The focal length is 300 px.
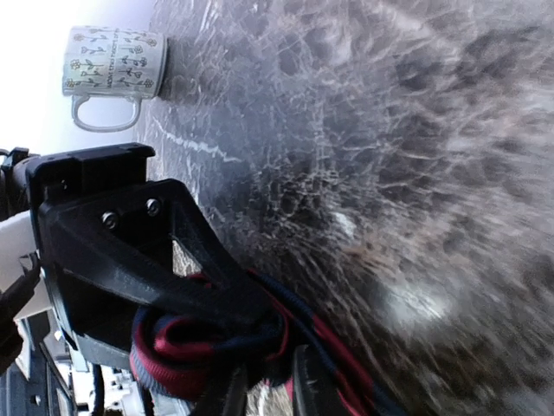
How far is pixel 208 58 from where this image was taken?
0.179 metres

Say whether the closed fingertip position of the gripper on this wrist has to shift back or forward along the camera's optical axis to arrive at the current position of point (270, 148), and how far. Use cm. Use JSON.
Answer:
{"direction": "forward", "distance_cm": 2.2}

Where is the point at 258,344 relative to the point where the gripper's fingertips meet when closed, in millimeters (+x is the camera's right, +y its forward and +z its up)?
(-3, -14, 13)

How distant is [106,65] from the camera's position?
0.260 meters

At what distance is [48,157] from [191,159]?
11.6cm

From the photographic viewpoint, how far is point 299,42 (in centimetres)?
9.7

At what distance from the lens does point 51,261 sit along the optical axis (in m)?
0.090

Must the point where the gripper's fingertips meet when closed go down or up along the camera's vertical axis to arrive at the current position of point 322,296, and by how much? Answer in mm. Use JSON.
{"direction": "up", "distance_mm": 24}

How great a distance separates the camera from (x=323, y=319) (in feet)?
0.300

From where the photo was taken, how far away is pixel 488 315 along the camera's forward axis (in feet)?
0.152

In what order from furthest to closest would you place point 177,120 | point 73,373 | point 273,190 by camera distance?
point 73,373 → point 177,120 → point 273,190

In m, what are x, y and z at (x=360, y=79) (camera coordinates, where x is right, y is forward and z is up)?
(0.026, 0.075, 0.036)

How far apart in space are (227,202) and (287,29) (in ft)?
0.294

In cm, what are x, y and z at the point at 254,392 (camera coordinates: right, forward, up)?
(-0.7, 13.5, -9.6)

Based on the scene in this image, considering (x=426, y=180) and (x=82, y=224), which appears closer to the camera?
(x=426, y=180)

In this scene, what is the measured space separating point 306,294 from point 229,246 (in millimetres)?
64

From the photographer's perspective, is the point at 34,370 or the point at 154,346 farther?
the point at 34,370

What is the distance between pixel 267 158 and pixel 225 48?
8.4 cm

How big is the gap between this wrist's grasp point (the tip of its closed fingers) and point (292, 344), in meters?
0.009

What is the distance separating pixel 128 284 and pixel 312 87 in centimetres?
8.6

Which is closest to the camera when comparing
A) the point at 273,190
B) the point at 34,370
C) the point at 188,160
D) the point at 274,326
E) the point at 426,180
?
the point at 426,180

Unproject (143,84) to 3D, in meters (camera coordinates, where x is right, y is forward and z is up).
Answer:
(-0.142, 0.295, 0.140)

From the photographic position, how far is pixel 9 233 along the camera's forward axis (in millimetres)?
92

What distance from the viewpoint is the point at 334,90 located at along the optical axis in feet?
0.276

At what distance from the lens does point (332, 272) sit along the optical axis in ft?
0.287

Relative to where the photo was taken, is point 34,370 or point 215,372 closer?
point 215,372

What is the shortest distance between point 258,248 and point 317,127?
0.059 meters
